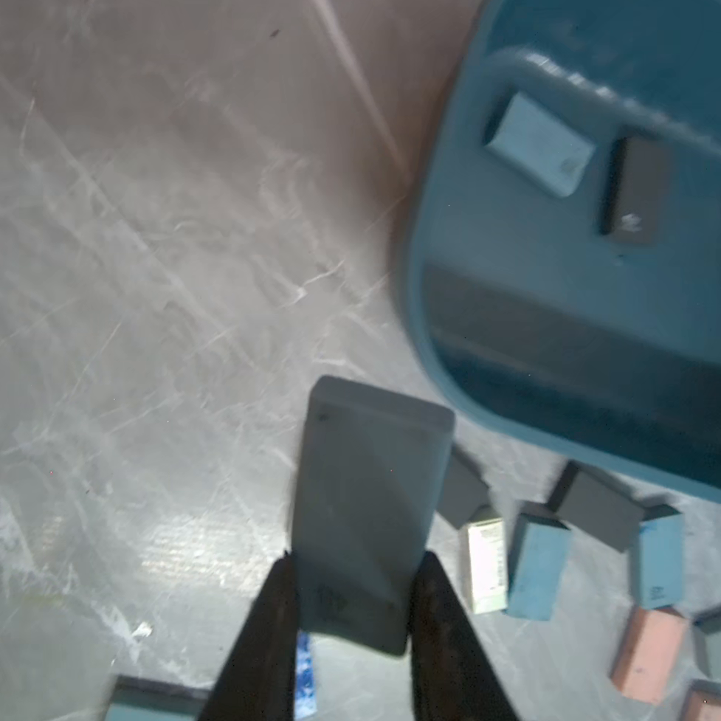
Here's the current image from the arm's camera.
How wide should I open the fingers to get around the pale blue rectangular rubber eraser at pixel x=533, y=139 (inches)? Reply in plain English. I'd put it at 1.1 inches.
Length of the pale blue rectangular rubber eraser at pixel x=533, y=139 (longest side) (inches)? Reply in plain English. Approximately 1.8 inches.
